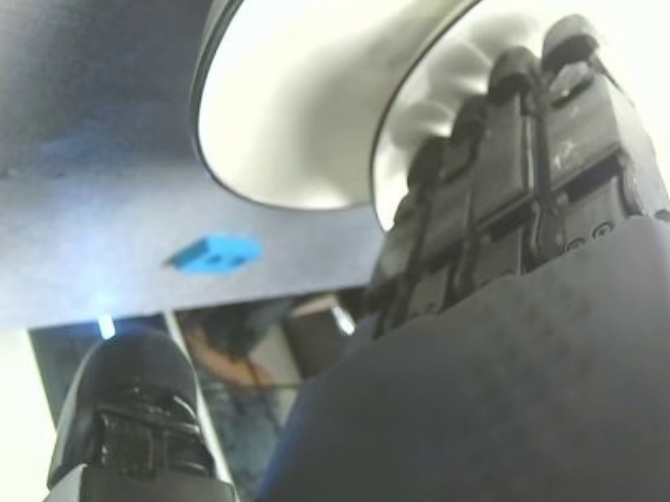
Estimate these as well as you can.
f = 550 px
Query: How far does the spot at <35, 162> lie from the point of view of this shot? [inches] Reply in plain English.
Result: Looks like 7in.
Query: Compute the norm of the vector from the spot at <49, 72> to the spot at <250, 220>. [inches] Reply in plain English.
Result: Best guess: 6in.
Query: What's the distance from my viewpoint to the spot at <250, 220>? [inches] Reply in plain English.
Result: 11in from the camera.
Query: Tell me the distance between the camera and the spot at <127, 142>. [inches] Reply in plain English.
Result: Approximately 7in.
